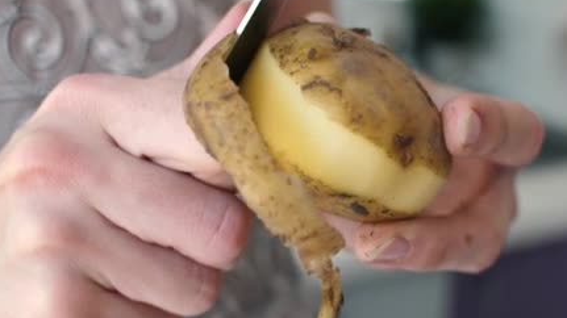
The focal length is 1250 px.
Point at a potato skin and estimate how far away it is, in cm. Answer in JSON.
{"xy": [263, 180], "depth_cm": 36.9}
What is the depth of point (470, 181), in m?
0.480
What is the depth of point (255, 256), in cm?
53.3
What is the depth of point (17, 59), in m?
0.467
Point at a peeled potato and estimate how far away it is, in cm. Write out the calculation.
Pixel: (320, 141)
Edges: (230, 36), (383, 220)
Span in the image = √((383 − 230)² + (220 − 36)²) = 239 px
Physical span ≈ 7.4 cm
Depth = focal length × physical span / span in the image = 1250 × 7.4 / 239 = 38.7 cm
